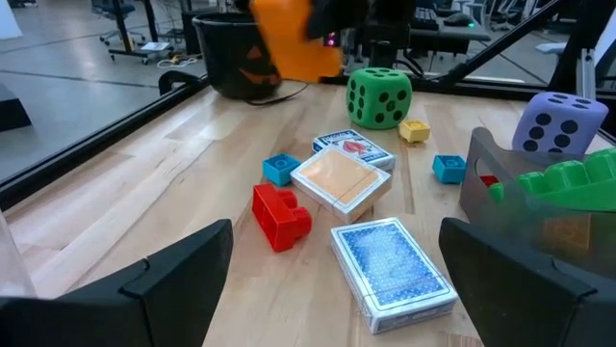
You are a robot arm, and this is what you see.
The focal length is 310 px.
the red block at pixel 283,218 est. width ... 42 mm
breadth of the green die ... 102 mm
